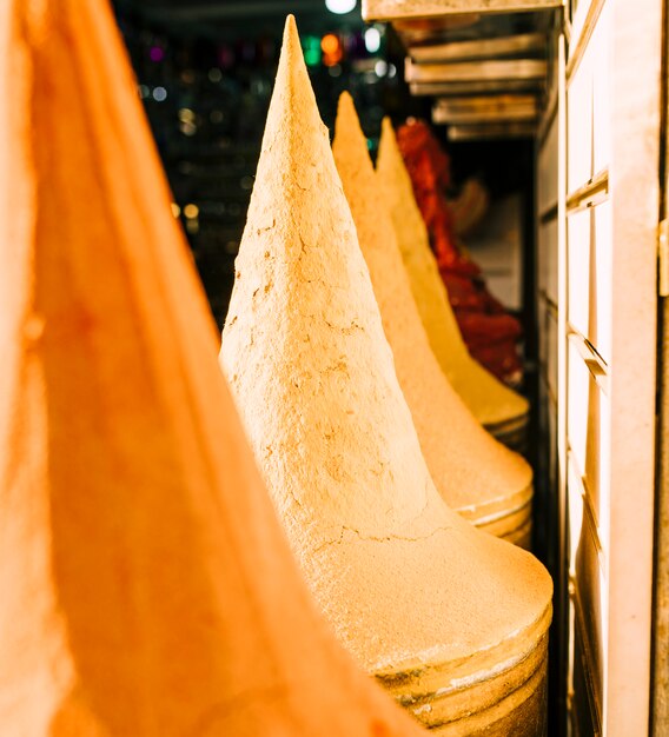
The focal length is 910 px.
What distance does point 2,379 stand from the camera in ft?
2.64

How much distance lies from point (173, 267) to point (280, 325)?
1.47 feet

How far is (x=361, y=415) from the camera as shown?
1294 millimetres

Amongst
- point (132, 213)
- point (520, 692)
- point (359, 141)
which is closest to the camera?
point (132, 213)

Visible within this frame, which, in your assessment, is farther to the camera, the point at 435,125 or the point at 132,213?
the point at 435,125

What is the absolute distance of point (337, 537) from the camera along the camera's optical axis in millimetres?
1237

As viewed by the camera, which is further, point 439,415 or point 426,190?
point 426,190

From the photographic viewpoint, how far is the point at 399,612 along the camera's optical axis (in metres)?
1.20

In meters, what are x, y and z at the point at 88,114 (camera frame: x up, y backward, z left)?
(0.22, -0.78, 0.21)

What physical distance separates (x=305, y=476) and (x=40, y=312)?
0.54 m

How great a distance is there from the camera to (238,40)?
8227mm

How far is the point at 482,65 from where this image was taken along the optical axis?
3.15 meters

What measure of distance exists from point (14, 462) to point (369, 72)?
7120mm

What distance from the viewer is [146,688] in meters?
0.80

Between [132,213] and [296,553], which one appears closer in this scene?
[132,213]

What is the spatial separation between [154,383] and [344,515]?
0.52 m

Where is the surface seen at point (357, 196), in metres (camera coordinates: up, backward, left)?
(0.34, -1.79, -0.04)

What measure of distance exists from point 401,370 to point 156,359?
1.05m

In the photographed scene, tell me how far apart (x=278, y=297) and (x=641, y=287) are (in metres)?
0.49

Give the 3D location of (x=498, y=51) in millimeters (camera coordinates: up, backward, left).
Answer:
(1055, -3039, -546)

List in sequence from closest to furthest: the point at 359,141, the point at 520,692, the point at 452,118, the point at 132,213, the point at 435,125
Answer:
the point at 132,213, the point at 520,692, the point at 359,141, the point at 452,118, the point at 435,125

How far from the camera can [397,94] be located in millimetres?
5887

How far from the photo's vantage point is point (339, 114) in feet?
5.89
